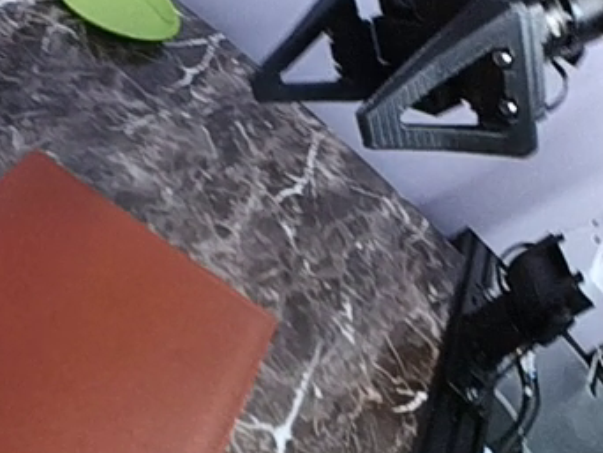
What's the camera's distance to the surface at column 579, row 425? About 27.8 inches from the camera.
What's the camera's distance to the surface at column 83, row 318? About 10.4 inches from the camera.
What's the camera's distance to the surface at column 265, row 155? About 24.2 inches from the camera.
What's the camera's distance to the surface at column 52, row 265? About 10.7 inches from the camera.
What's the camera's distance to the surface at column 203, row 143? About 22.1 inches from the camera.
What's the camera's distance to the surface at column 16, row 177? About 11.5 inches from the camera.
